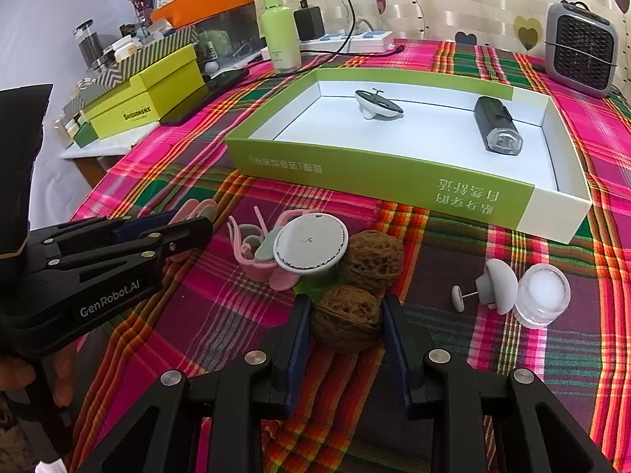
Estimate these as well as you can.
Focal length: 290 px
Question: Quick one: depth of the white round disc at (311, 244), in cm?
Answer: Approximately 12.2 cm.

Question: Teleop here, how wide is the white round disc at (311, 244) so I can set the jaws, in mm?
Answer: About 33 mm, judging by the image.

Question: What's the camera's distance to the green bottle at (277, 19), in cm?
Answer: Roughly 32.1 cm from the viewpoint.

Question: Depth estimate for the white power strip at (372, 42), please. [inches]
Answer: That's 15.3 in.

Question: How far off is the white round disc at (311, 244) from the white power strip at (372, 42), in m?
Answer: roughly 0.418 m

